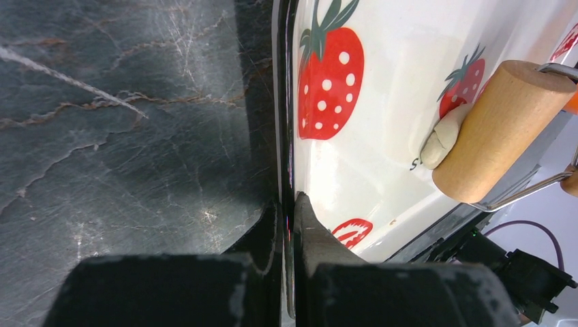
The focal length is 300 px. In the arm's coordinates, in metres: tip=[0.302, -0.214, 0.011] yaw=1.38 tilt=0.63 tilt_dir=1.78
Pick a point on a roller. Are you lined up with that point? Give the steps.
Roller: at (501, 129)
Where the gripper would land if it went straight down: (284, 195)
Offset right in the image: about 0.134 m
Offset up in the image: about 0.015 m
Image right, in the arm's axes = (cos(yaw), sin(yaw)) = (cos(1.38), sin(1.38)) = (0.190, 0.982)
Image up, in the arm's axes = (-sin(yaw), cos(yaw)) = (-0.982, 0.190)
Move = offset right * image right + offset up * image up = 0.134 * (0.190, 0.982) + 0.015 * (-0.982, 0.190) = (0.011, 0.134) m
New position = tip + move = (0.302, -0.214) + (0.011, 0.134) = (0.313, -0.080) m
Distance to move = sqrt(0.011^2 + 0.134^2) = 0.134 m
Lined up (within 0.02 m)? 0.134 >= 0.02, so no
